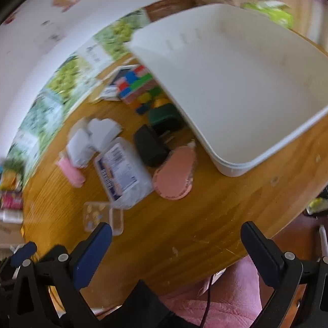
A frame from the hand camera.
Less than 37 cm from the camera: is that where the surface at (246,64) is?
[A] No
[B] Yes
B
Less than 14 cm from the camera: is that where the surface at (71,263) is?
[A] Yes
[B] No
A
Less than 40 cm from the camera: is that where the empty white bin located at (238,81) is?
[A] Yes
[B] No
A
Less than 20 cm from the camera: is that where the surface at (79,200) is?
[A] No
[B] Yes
A
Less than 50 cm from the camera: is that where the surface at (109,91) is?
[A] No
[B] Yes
B
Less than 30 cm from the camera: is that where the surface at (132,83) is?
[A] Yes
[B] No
A
